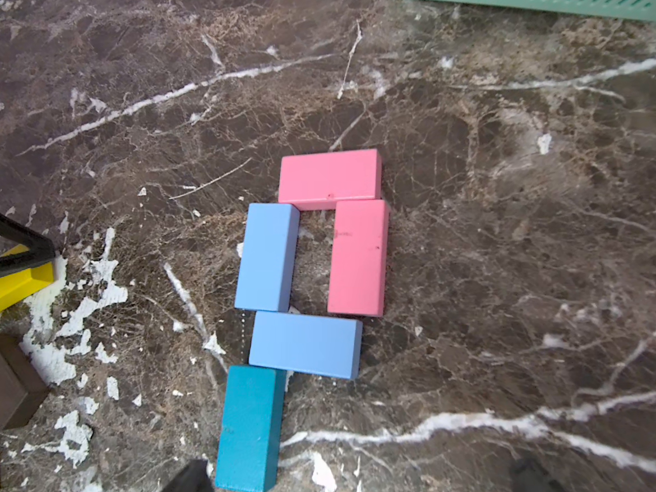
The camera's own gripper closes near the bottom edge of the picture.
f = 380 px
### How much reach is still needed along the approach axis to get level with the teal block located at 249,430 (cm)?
8.4 cm

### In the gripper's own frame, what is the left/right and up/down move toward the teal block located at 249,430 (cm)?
6.1 cm to the left, 7.8 cm down

